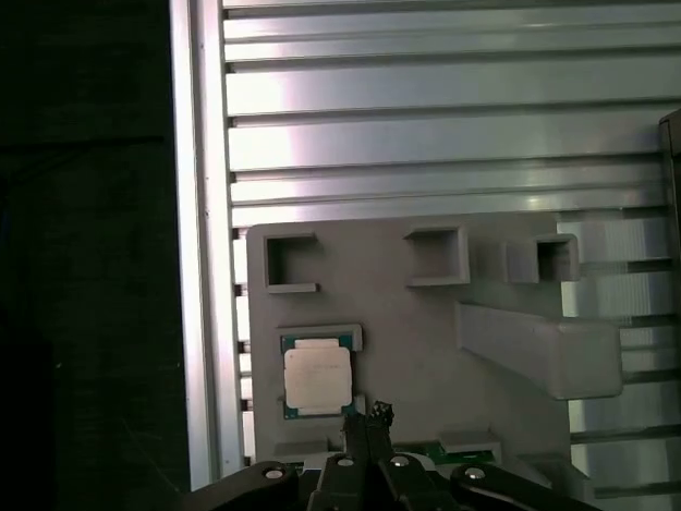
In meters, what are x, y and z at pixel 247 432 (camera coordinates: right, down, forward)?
(-0.064, 0.123, 0.296)

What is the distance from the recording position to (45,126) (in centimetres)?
115.1

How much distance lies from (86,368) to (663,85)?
127.1 centimetres

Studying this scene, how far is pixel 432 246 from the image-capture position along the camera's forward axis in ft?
0.987

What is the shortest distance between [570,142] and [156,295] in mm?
1057

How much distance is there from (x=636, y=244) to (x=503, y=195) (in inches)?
4.11

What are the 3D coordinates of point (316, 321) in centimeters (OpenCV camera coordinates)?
(-1.6, 4.6, 29.7)

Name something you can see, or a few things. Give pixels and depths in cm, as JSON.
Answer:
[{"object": "tall post", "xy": [540, 344], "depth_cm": 16.7}, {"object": "slatted aluminium table", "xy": [426, 105], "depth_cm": 31.3}, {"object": "grey plastic fixture block", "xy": [426, 323], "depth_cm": 29.8}]

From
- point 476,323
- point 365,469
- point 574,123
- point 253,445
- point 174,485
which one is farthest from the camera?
point 174,485

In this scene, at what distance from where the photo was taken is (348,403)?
27.9cm

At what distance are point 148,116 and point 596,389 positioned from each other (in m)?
1.247

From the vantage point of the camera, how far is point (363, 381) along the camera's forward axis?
295mm

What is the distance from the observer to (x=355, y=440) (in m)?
0.140

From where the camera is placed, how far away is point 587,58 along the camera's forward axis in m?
0.319

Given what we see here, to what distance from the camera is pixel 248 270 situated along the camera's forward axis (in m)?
0.299

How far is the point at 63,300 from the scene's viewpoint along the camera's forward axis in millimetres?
1121

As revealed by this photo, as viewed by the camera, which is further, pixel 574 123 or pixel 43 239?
pixel 43 239

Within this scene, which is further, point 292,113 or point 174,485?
point 174,485
